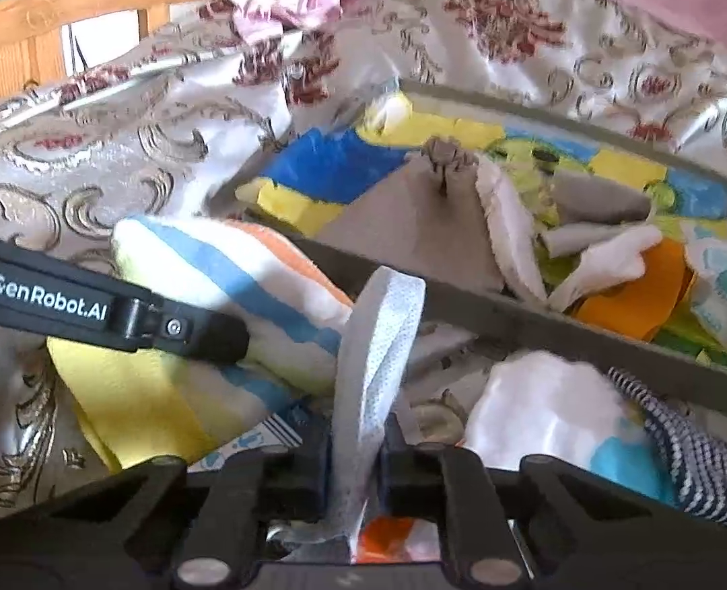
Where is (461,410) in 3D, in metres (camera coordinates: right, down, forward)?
(0.043, 0.050, 0.210)

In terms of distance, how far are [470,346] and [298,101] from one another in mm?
326

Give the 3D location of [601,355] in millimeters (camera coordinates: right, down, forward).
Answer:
(125, 31, 240)

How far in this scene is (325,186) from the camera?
35.5 centimetres

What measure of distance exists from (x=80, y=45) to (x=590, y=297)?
64.0 cm

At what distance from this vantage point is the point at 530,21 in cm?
51.7

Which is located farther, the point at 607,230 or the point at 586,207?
the point at 586,207

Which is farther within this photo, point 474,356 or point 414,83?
point 414,83

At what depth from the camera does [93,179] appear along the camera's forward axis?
0.897 ft

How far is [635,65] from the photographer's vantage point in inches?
18.21

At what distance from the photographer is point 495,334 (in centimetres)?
26.5

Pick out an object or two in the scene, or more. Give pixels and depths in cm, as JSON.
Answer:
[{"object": "tray", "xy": [547, 317], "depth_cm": 24.3}, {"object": "striped dark sock", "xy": [695, 465], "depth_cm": 12.8}, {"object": "pale grey face mask", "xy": [375, 351], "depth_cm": 12.3}]

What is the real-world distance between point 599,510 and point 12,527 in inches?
3.72

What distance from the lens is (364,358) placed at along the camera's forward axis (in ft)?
0.400

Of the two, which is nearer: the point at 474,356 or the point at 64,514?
the point at 64,514

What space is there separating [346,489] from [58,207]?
243 mm

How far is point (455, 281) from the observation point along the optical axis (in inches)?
10.61

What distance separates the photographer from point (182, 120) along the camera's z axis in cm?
33.8
